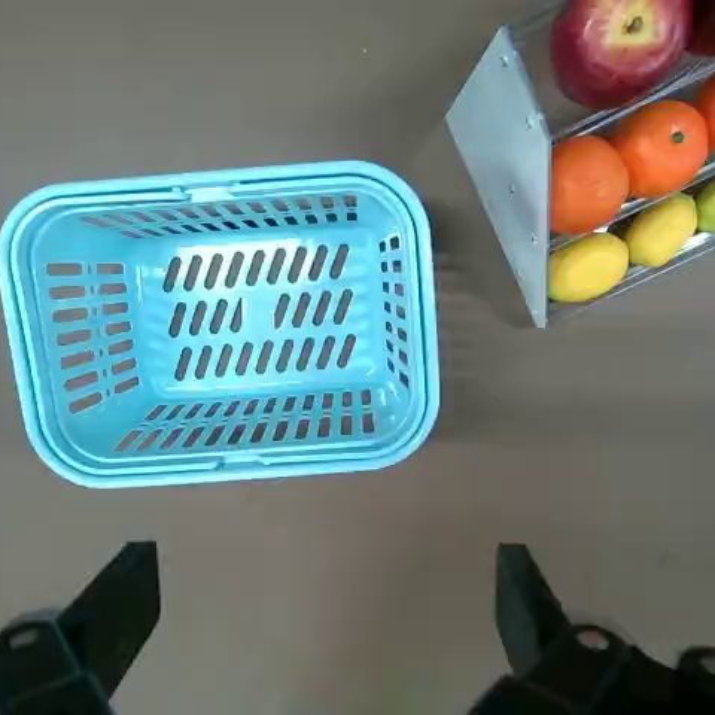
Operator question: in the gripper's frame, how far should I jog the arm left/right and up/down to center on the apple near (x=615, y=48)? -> Shift 5.9 in to the right and 8.2 in up.
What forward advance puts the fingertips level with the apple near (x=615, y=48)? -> Around 7.9 in to go.
